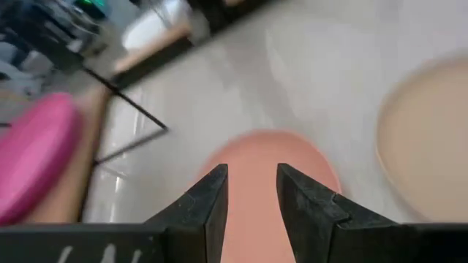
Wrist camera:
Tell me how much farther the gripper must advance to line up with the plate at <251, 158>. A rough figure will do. approx. 21 centimeters
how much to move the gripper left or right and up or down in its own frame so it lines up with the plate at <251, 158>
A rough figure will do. right by 1 centimeter; down by 9 centimeters
